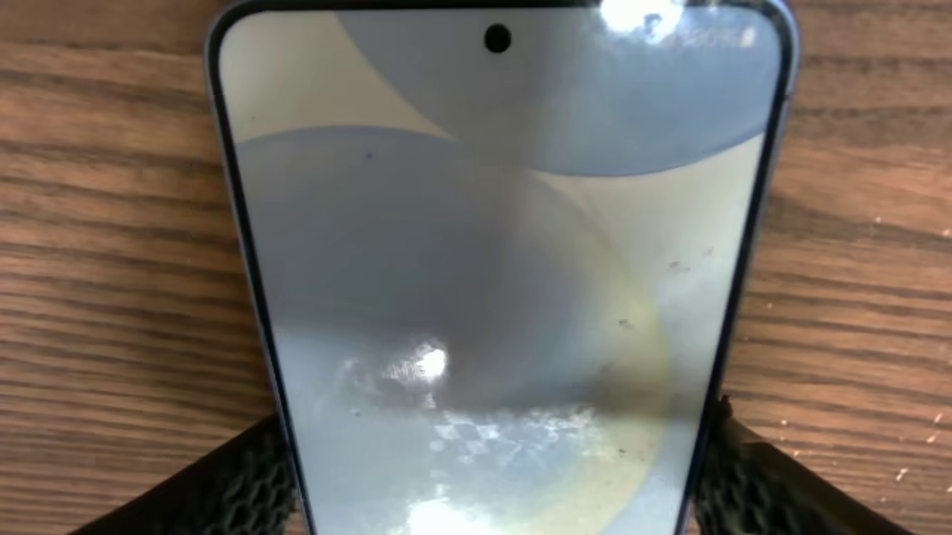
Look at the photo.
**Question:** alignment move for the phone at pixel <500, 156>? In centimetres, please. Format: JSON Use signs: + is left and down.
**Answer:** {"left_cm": -0.4, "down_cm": -5.8}

